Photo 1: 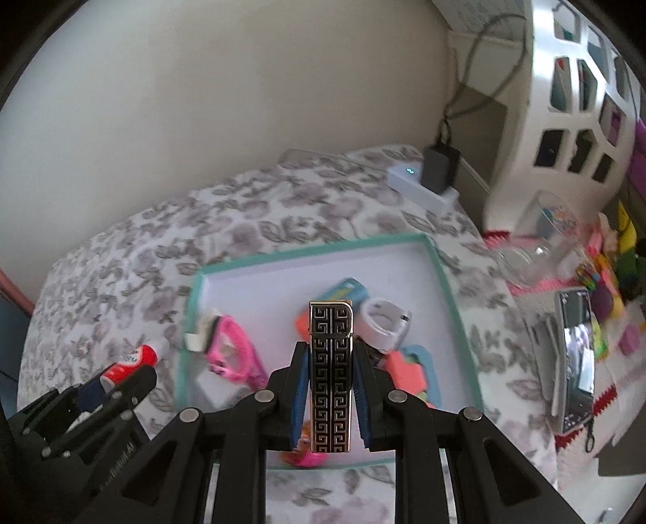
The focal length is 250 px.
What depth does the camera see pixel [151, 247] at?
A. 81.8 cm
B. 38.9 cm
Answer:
B
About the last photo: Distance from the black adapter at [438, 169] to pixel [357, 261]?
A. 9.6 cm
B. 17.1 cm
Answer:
B
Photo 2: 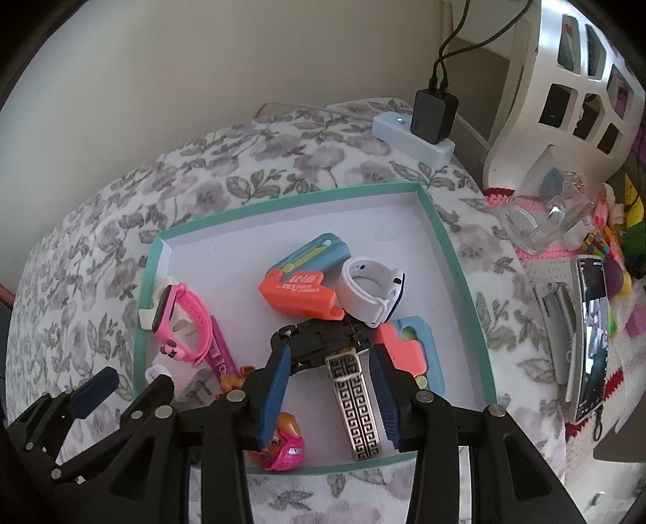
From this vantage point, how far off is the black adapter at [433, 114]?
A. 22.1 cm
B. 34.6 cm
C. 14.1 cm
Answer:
A
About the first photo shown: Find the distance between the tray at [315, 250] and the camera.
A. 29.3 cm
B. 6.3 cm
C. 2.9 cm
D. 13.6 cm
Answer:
A
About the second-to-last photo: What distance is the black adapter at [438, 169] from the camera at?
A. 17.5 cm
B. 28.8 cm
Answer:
B
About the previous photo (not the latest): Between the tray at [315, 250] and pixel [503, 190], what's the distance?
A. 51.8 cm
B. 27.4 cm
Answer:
B
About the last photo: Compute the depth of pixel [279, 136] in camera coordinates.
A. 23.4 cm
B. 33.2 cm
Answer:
B
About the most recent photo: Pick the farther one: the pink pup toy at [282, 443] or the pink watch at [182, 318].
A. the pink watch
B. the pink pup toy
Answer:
A
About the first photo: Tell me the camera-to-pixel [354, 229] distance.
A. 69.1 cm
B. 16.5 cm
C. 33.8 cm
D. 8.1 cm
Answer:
C
